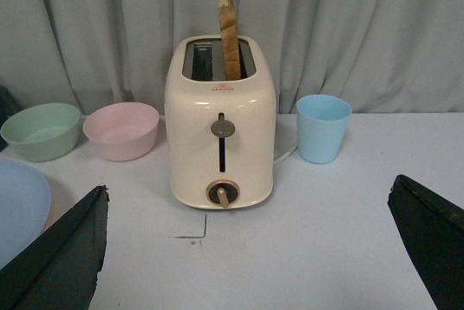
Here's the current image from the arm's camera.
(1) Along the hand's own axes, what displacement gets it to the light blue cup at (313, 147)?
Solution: Using the gripper's own axes, the move from the fingertips to the light blue cup at (313, 147) is 14.3cm right, 22.4cm down and 32.6cm forward.
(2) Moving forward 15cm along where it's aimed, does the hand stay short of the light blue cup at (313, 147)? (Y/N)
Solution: Y
